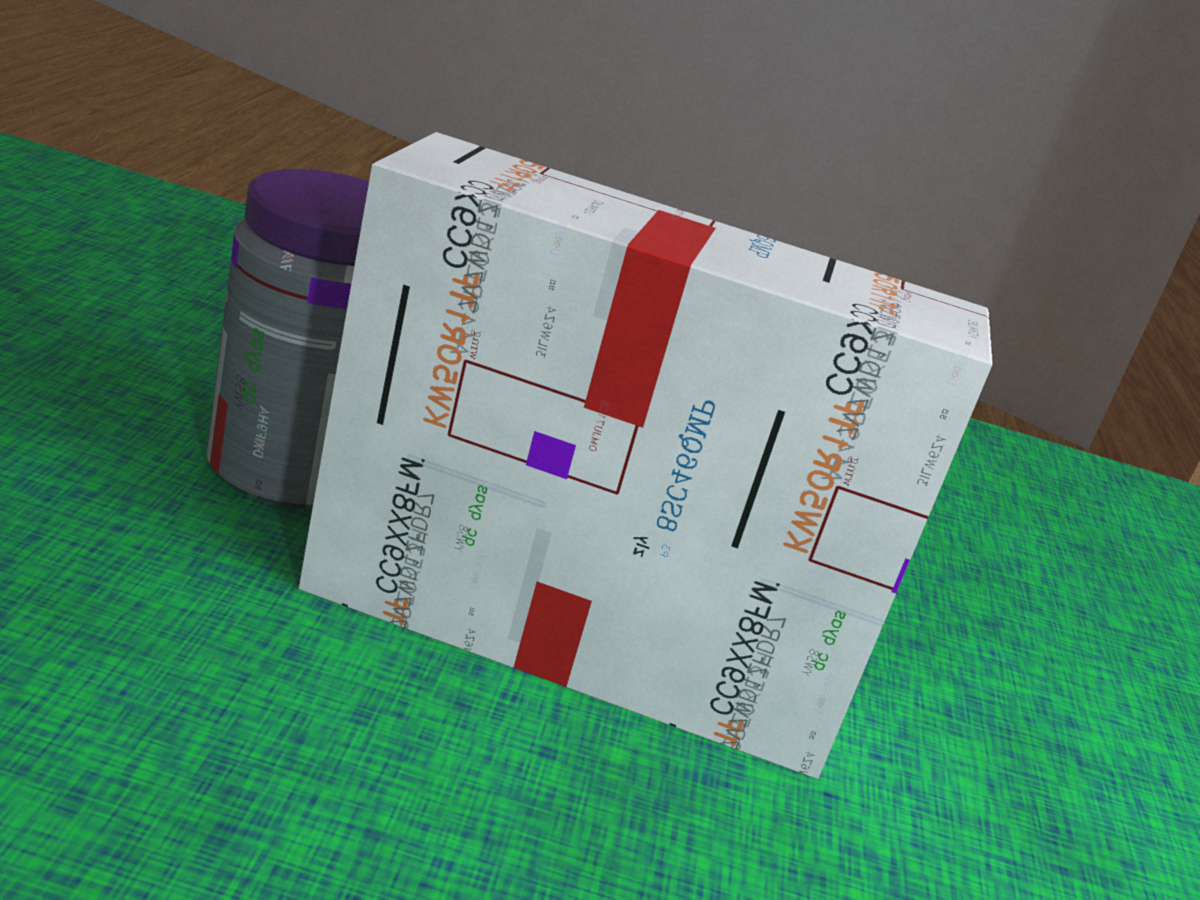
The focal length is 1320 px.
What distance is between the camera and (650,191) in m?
3.83

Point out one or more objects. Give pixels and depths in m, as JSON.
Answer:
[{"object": "jar", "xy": [284, 332], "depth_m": 0.494}]

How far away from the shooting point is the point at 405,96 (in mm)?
4218

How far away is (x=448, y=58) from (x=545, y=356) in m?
3.88

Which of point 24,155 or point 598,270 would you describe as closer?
point 598,270

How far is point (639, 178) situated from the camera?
3836 mm

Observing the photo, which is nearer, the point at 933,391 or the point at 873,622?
the point at 933,391

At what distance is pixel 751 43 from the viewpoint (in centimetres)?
354.2

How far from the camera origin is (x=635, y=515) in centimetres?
44.2

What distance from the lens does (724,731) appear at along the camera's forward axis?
46.7 centimetres

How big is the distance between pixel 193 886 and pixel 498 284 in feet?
0.65

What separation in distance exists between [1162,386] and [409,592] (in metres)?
1.69

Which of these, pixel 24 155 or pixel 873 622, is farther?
pixel 24 155

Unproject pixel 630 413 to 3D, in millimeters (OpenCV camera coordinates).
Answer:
(10, -12, 427)

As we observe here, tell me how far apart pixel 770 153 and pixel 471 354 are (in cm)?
329.6

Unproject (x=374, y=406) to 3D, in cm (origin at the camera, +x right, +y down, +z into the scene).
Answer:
(-7.7, -1.5, 44.9)

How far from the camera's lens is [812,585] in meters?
0.44

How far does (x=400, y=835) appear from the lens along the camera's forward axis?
15.51 inches
